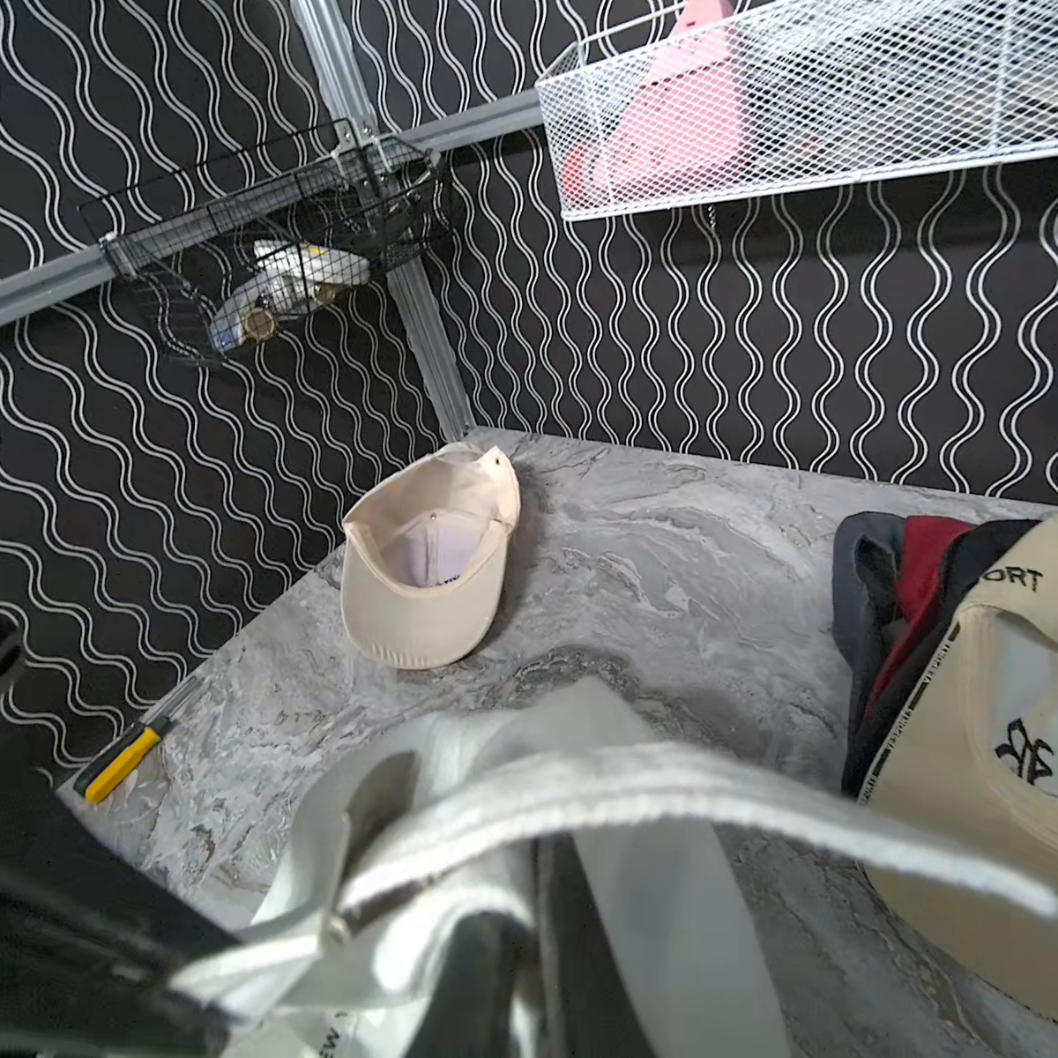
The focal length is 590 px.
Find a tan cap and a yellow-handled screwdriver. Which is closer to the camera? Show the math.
Tan cap: at (432, 526), depth: about 78.4 cm
Yellow-handled screwdriver: at (109, 769), depth: about 59.8 cm
Depths: 59.8 < 78.4
Closer: yellow-handled screwdriver
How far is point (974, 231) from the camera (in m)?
0.498
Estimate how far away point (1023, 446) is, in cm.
56.5
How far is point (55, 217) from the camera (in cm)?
58.4
